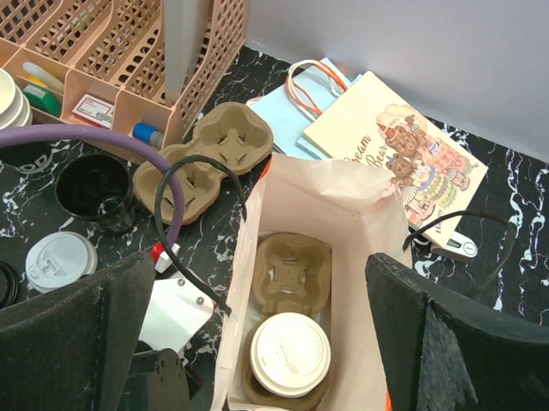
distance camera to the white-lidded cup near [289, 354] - 41.5 centimeters.
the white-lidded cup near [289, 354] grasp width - 9.0 centimeters.
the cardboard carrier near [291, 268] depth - 54.8 centimeters.
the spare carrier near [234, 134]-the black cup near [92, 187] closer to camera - The black cup.
